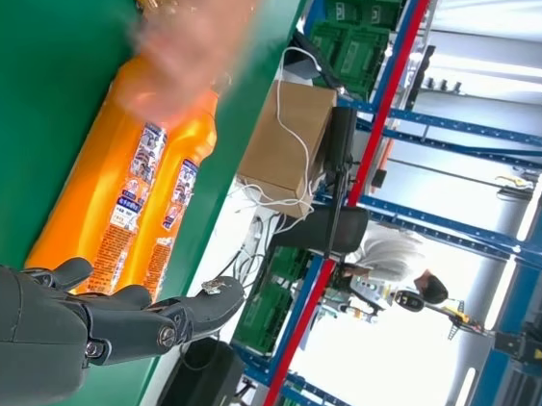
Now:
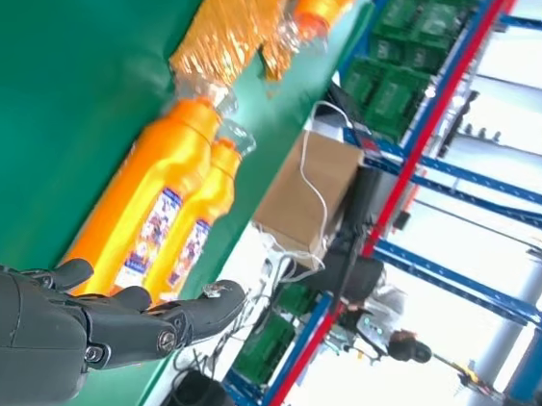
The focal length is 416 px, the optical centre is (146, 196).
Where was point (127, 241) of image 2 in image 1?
[117, 179]
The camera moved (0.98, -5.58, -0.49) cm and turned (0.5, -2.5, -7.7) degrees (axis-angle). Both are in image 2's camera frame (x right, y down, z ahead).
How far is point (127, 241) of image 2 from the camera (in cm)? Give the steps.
Same point in image 1: (117, 179)
Lens distortion: small
With the camera's turn undone = (117, 179) rotated by (-0.5, 2.5, 7.7) degrees = (137, 180)
Disparity in y = 180 - 241 = -61 px
Pixels from centre = 180 - 196 = -16 px
Depth = (focal length * move down - pixels from centre * move ahead) / disparity = (416 * (-5.58) - (-16) * (-0.49)) / (-61) = (-2321.28 - 7.84) / (-61) = -2329.12 / (-61) = 38.2 cm
